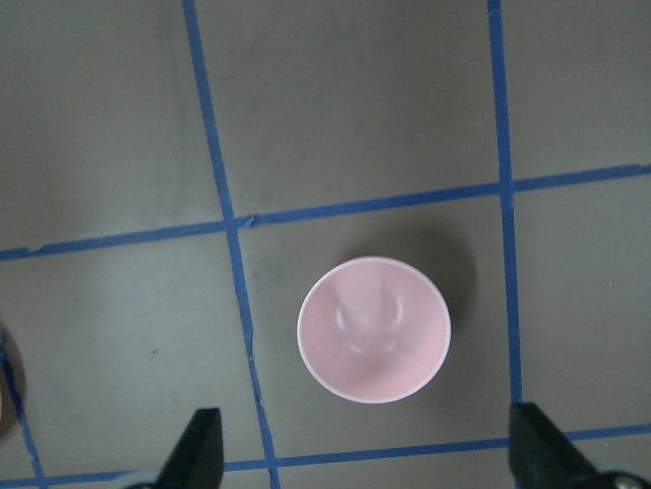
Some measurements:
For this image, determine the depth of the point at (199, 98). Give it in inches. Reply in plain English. The distance between the lens and the point at (199, 98) is 15in.
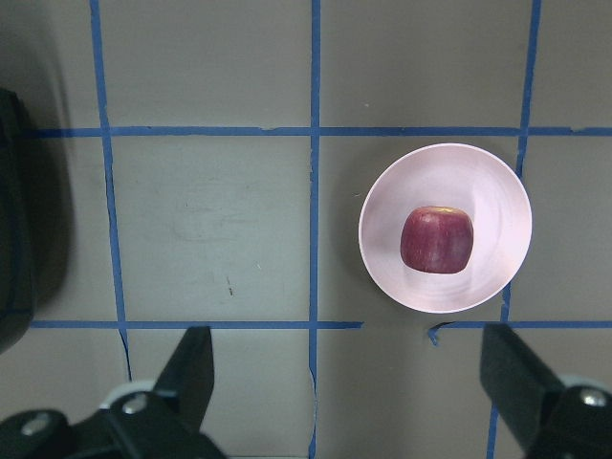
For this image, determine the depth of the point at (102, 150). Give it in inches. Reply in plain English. The distance between the lens and the point at (102, 150) is 20in.
